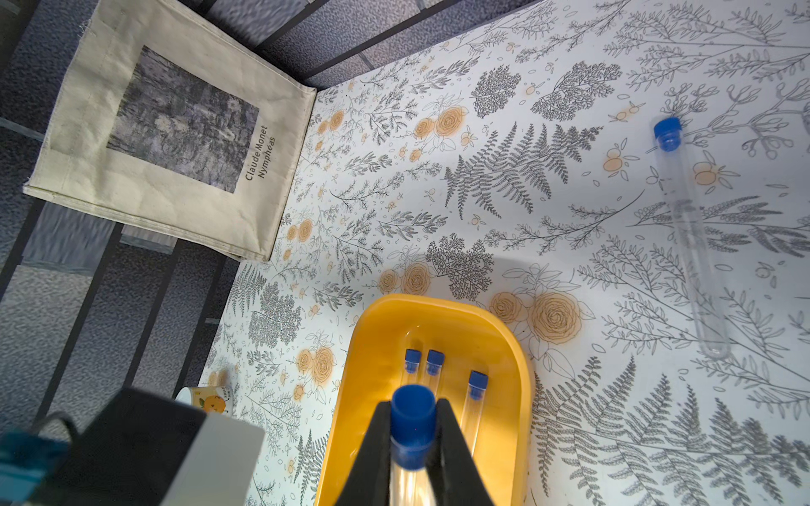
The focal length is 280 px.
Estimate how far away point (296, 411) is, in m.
0.385
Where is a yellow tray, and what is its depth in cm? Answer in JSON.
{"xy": [423, 324], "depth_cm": 29.4}
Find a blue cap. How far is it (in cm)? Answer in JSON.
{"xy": [411, 399], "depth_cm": 8.7}
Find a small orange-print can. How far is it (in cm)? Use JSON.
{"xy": [212, 399], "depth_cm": 46.1}
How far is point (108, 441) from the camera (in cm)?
7.2
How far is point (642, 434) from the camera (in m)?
0.186
